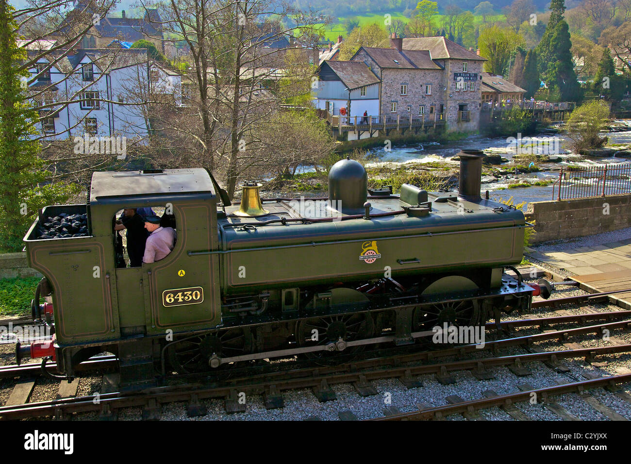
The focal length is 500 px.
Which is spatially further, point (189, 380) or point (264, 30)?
point (264, 30)

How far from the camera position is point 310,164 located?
31.8 m

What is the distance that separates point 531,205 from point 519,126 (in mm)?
47939

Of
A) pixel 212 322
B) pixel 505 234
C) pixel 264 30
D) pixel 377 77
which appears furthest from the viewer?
pixel 377 77

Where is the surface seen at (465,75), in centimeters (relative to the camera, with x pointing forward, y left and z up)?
(5969, -1798, 1867)

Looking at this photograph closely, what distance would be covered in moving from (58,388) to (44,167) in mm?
9495

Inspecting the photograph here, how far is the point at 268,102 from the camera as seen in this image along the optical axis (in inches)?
717

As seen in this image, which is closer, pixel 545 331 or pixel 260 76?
pixel 545 331

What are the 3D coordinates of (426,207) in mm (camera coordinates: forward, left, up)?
(8266, -1846, 414)

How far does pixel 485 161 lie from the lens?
4169cm

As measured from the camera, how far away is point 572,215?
59.7 ft

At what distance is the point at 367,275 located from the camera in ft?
26.2

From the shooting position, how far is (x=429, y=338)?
29.5ft

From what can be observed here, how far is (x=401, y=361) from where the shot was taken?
8.43 metres

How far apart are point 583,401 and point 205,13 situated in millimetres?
14877

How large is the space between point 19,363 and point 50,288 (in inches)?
62.5

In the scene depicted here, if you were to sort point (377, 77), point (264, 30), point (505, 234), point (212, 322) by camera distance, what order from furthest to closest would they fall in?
point (377, 77) > point (264, 30) > point (505, 234) > point (212, 322)

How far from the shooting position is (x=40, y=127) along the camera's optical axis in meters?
30.2

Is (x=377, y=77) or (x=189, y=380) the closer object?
(x=189, y=380)

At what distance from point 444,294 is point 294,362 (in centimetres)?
283

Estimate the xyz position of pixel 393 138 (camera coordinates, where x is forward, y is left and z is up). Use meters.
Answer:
(53.00, -8.33, 9.93)

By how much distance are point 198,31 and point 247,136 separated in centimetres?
455

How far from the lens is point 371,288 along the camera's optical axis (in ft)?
29.0
